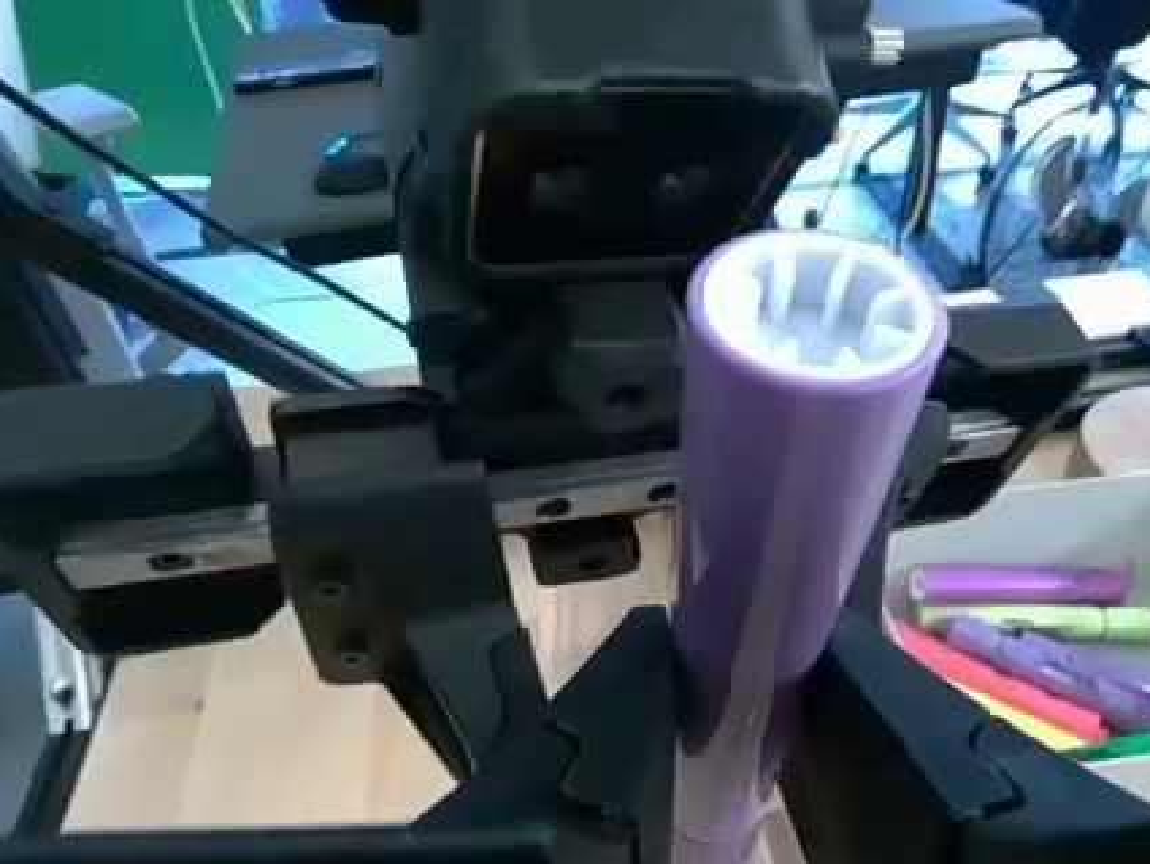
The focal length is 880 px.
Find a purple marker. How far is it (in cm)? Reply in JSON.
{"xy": [953, 583], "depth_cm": 45.2}
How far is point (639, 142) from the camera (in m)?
0.111
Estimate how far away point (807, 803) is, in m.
0.094
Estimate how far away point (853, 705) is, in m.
0.079
